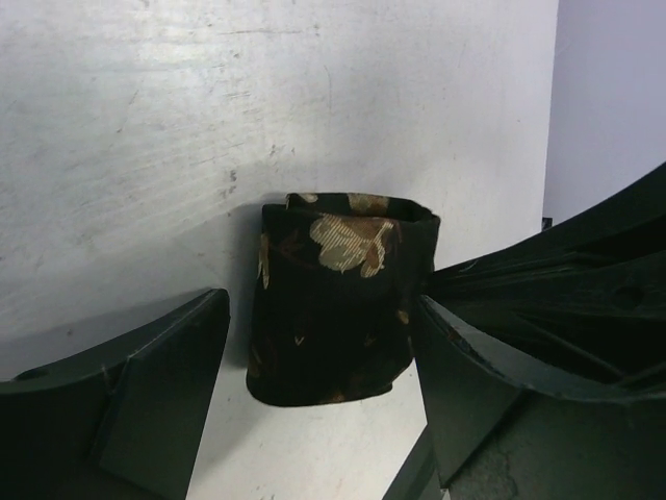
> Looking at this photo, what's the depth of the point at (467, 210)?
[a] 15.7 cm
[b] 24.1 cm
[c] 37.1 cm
[c]
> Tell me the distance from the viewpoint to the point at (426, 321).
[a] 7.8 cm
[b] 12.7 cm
[b]
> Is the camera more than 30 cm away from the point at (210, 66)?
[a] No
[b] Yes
[a]
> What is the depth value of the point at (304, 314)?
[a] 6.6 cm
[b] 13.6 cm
[b]
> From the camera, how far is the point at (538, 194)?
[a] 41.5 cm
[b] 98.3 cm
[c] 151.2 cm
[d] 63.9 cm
[d]
